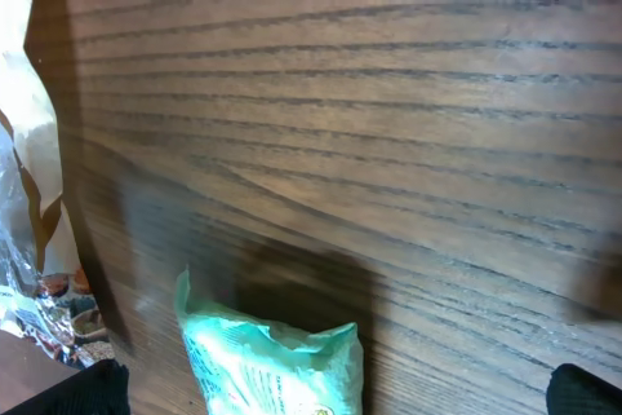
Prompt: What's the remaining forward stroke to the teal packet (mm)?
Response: Around 29 millimeters.

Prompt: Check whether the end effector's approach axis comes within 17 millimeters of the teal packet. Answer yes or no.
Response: No.

